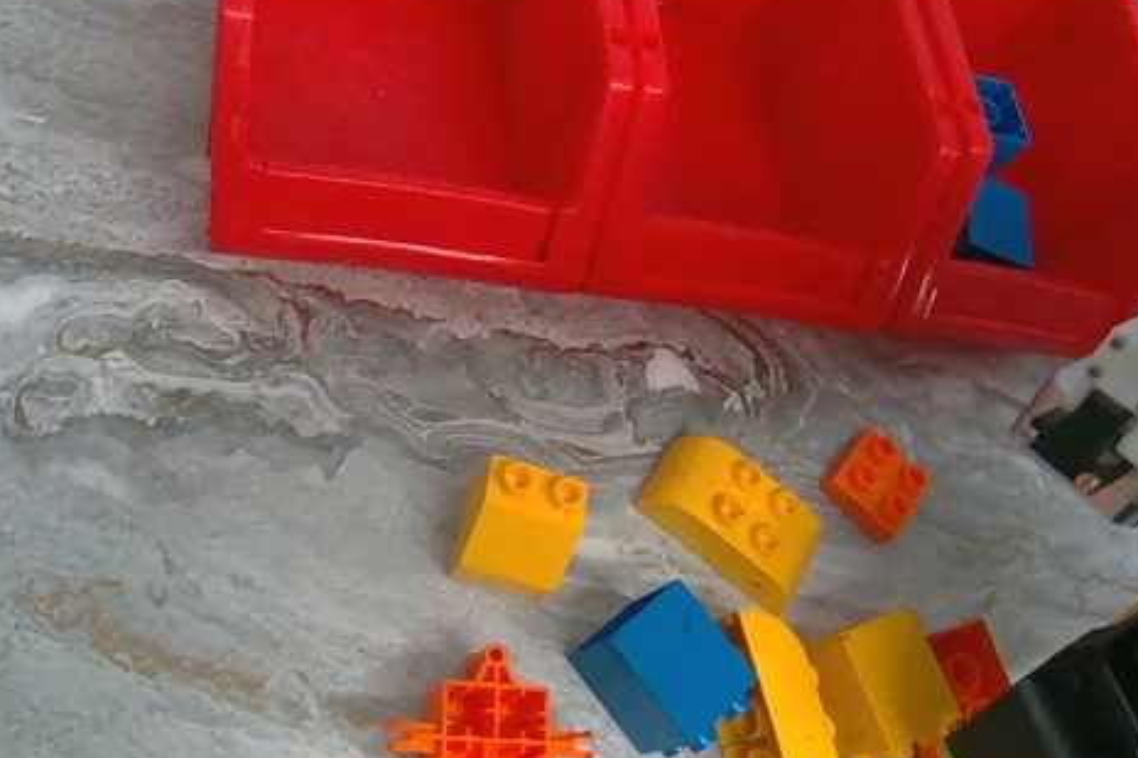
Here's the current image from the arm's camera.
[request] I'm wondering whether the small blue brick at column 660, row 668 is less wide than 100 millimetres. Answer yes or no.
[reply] yes
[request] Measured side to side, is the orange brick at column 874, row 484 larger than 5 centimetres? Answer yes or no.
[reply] no
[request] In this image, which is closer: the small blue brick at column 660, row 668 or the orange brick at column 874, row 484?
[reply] It's the small blue brick.
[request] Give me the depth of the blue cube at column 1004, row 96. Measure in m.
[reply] Estimated at 0.396 metres.
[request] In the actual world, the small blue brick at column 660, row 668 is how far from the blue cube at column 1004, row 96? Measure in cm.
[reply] Around 30.1 centimetres.
